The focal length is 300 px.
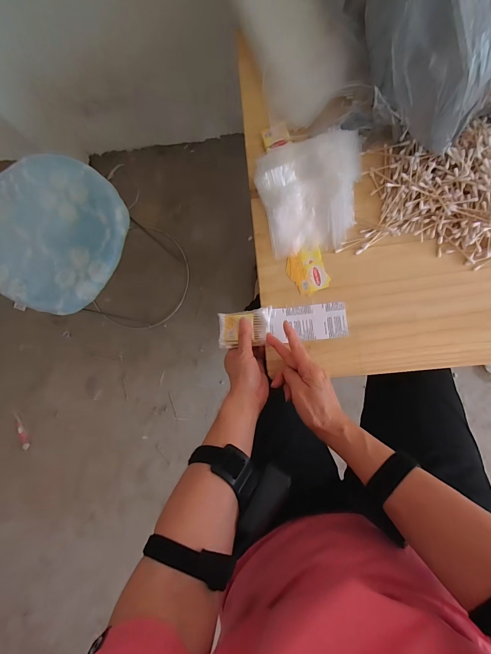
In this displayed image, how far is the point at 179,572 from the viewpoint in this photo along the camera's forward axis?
0.258 meters

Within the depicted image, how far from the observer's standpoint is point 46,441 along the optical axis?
0.959 m

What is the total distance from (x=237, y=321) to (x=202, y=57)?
70.2cm

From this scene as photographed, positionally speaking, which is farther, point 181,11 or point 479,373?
point 479,373

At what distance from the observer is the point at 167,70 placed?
28.38 inches

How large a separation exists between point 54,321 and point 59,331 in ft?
0.106

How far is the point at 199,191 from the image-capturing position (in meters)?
0.953

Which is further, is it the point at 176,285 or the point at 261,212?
the point at 176,285

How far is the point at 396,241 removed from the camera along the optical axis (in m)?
0.442

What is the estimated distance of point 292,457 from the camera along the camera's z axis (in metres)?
0.431

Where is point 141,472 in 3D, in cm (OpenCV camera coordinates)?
(-32.2, 45.3, 93.4)

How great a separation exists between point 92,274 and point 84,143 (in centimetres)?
62.1

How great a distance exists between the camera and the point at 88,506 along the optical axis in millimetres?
934

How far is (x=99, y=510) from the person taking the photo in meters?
0.929

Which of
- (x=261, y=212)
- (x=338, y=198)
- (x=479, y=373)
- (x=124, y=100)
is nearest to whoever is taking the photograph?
(x=338, y=198)

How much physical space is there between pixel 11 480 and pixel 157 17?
52.63 inches

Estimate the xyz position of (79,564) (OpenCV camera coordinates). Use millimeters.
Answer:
(-494, 707, 894)

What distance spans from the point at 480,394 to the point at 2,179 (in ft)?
4.186

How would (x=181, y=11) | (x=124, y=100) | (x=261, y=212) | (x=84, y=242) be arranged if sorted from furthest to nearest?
(x=124, y=100)
(x=181, y=11)
(x=84, y=242)
(x=261, y=212)

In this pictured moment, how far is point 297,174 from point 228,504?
43.0 cm

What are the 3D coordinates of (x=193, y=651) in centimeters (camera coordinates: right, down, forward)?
(-3.7, 23.3, 21.6)

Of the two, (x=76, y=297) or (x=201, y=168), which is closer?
(x=76, y=297)

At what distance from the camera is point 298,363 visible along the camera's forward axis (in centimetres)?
40.0
